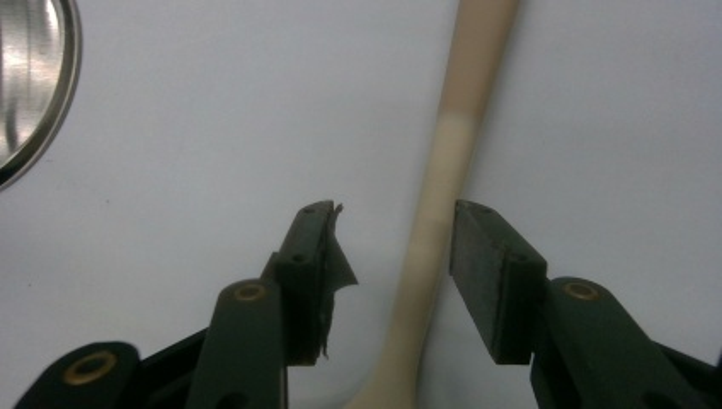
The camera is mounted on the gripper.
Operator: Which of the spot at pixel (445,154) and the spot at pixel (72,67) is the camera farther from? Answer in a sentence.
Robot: The spot at pixel (72,67) is deeper.
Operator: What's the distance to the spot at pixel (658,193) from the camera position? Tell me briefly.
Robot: About 12.9 cm from the camera.
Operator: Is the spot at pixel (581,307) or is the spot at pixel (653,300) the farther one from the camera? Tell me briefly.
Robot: Probably the spot at pixel (653,300).
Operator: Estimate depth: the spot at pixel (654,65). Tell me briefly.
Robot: About 13.3 cm.
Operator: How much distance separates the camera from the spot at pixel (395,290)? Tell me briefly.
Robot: 15.0 cm.
